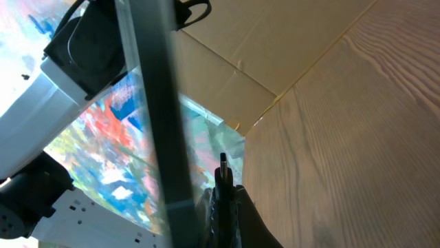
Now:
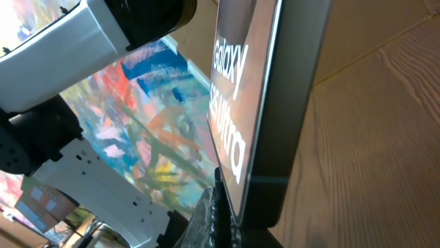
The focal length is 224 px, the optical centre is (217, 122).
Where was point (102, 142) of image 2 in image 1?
[109, 186]
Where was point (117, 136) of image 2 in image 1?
[121, 177]
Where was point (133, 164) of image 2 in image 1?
[143, 202]
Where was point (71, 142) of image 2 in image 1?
[62, 195]
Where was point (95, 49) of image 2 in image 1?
[60, 103]
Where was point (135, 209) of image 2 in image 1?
[138, 246]
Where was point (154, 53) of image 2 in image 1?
[137, 90]
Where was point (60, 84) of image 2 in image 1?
[37, 142]
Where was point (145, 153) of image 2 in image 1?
[152, 188]
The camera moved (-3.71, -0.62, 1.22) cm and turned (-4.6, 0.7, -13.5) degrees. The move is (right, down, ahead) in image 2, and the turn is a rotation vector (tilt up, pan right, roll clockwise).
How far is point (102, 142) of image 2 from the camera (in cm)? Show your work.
In image 1: (109, 186)
Lens distortion: small
With the camera's turn undone = (109, 186) rotated by (4.6, -0.7, 13.5) degrees = (97, 141)
Disparity in x = 97 - 102 = -5 px, too small to triangulate
Estimated depth: about 128.9 cm
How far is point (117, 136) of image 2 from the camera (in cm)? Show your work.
In image 1: (121, 177)
Lens distortion: small
With the camera's turn undone = (121, 177) rotated by (4.6, -0.7, 13.5) degrees = (111, 135)
Disparity in x = 111 - 117 = -6 px, too small to triangulate
Estimated depth: about 122.1 cm
